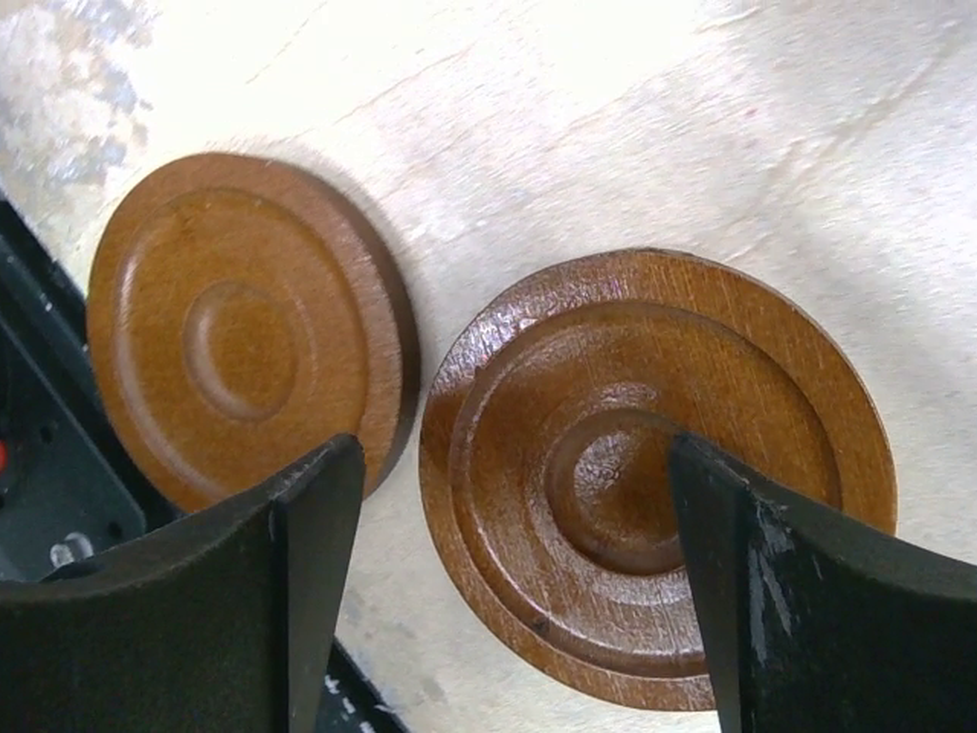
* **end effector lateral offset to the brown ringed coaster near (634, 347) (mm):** right 26
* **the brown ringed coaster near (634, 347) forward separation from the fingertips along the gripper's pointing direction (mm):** 15
